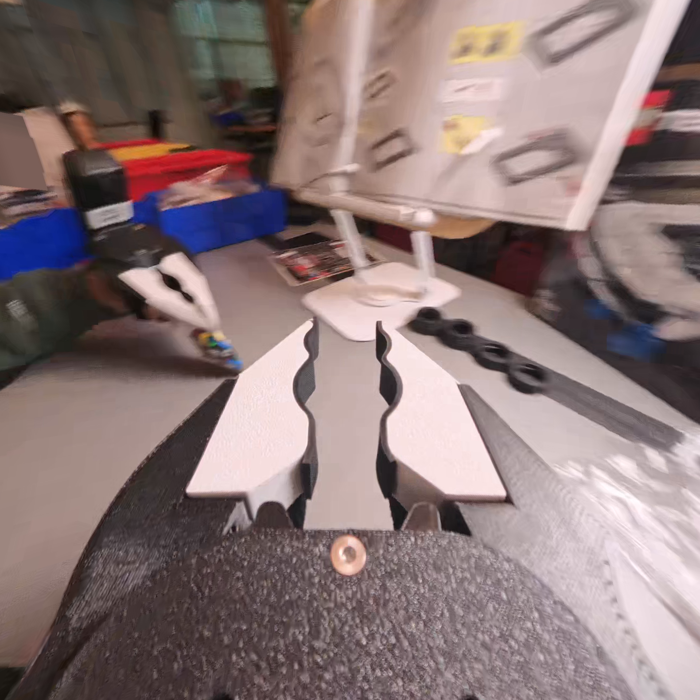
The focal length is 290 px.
I'd like the distance from the camera to pixel column 617, row 468. Give it in cm. Roughly is fine. Answer in JSON.
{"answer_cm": 26}
If I'm looking through this camera, how far away is pixel column 101, row 361 in cm? Roughly is fine. Answer in JSON.
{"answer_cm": 40}
Compare pixel column 608, row 351 with pixel column 228, row 296: which one is closer to the camera? Answer in JSON.
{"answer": "pixel column 608, row 351"}
What's the extra depth of pixel column 580, row 268 beyond pixel column 660, row 364 in cm? Roughly is fine. Answer in JSON.
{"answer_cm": 5}
So how far is pixel column 617, row 468 from pixel column 78, row 192 in cm? Roughly is fine. Answer in JSON.
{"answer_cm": 54}
